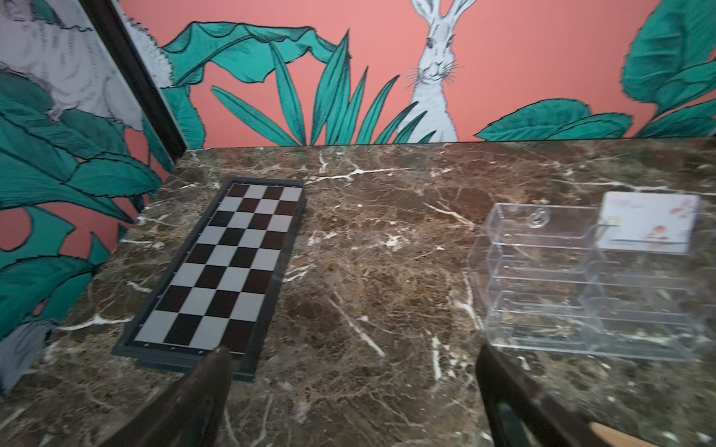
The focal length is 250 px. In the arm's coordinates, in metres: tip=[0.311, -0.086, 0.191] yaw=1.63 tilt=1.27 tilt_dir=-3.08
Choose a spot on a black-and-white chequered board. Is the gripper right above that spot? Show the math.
Black-and-white chequered board: pixel (210, 303)
Where the gripper would land: (348, 438)
Offset right in the image: about -0.143 m
Offset up in the image: about 0.100 m
Image right, in the arm's axes = (cos(yaw), sin(yaw)) = (cos(1.63), sin(1.63)) = (-0.059, 0.998)
Image up, in the arm's axes = (-sin(yaw), cos(yaw)) = (-0.998, -0.059)
Move = offset right * image right + offset up * image up = -0.143 * (-0.059, 0.998) + 0.100 * (-0.998, -0.059) = (-0.091, -0.149) m
New position = tip + move = (0.311, -0.086) + (-0.091, -0.149) = (0.220, -0.235) m
Distance to move = sqrt((-0.091)^2 + (-0.149)^2) = 0.175 m
Lined up (within 0.02 m)? 0.175 >= 0.02, so no
